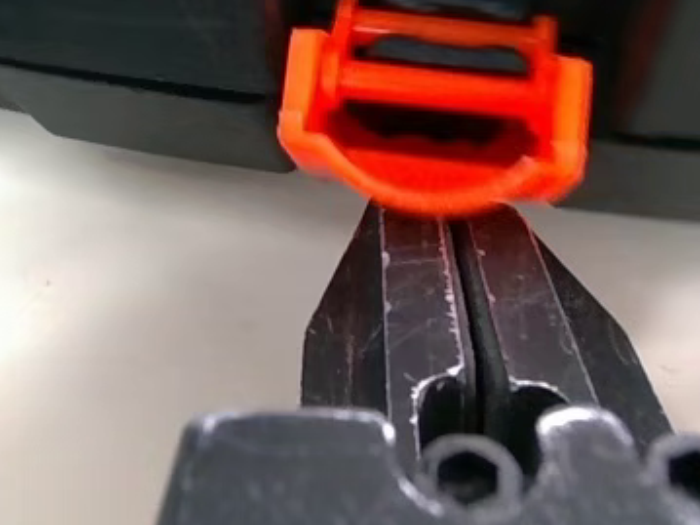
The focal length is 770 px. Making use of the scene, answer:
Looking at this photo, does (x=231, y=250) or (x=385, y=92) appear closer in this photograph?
(x=385, y=92)

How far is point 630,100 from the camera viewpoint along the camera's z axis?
0.076 m

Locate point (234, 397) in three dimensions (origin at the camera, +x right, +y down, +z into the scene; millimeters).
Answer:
(-15, 18, 106)

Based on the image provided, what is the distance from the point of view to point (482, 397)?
0.219 ft

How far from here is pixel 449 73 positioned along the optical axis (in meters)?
0.072

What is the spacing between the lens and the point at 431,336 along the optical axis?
6.5cm

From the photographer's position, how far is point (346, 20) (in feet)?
0.237

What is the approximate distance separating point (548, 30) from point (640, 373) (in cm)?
3.3

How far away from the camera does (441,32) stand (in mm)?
73

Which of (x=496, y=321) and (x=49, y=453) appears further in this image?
(x=49, y=453)

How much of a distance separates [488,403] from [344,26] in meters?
0.037

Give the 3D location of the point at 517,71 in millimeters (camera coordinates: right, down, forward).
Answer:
(16, -18, 71)

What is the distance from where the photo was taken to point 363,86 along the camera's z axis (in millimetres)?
71

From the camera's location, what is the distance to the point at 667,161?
0.083 meters

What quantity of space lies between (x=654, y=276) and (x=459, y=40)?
0.170 feet

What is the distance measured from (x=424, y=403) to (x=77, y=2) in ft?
0.169

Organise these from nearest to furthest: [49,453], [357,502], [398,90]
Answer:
[357,502] < [398,90] < [49,453]

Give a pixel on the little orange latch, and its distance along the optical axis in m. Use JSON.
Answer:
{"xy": [433, 106], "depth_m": 0.073}
